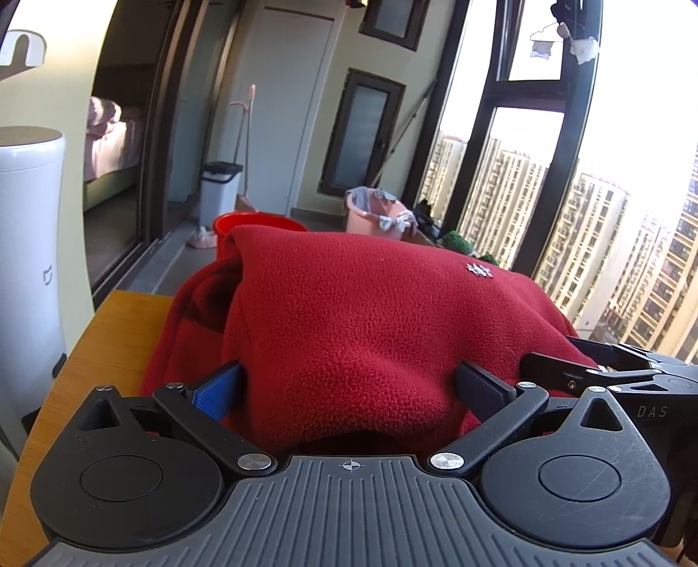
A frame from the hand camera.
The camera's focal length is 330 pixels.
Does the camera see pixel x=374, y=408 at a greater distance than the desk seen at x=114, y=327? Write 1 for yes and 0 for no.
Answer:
0
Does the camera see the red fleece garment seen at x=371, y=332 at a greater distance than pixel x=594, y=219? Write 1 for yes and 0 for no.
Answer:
0
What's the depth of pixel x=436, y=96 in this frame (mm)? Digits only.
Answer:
1980
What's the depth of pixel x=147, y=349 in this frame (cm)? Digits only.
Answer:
20
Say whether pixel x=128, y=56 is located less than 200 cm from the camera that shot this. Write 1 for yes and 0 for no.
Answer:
1
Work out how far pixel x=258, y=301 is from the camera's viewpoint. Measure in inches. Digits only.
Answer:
6
